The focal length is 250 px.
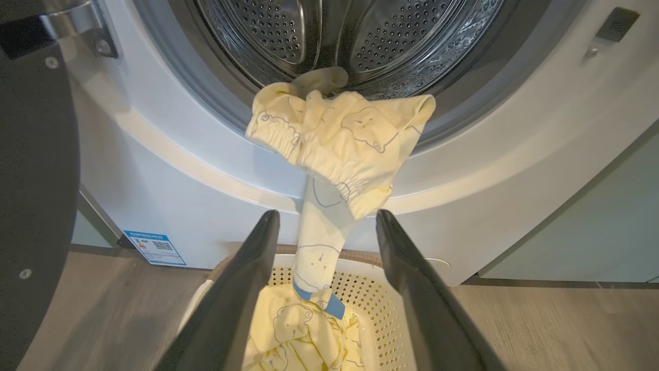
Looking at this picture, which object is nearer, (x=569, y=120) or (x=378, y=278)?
(x=569, y=120)

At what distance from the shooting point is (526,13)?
0.635ft

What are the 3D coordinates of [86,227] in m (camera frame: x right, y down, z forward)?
(-0.386, 0.076, 0.381)

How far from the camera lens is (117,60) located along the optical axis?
0.691 feet

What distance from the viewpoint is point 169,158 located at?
270mm

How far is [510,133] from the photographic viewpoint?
0.829 ft

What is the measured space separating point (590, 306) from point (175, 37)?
2.965 feet

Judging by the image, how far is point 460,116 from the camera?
241mm

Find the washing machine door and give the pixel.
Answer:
(36, 180)

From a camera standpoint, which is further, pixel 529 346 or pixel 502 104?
pixel 529 346

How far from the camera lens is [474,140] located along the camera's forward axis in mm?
262

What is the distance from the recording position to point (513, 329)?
19.32 inches

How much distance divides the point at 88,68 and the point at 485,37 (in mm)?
366

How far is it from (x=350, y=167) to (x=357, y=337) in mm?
349

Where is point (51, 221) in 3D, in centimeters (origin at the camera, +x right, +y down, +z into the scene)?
(-22.1, 3.3, 18.7)

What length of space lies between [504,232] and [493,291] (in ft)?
0.905

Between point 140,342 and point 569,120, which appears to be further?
point 140,342

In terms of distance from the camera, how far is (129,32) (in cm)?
19.5
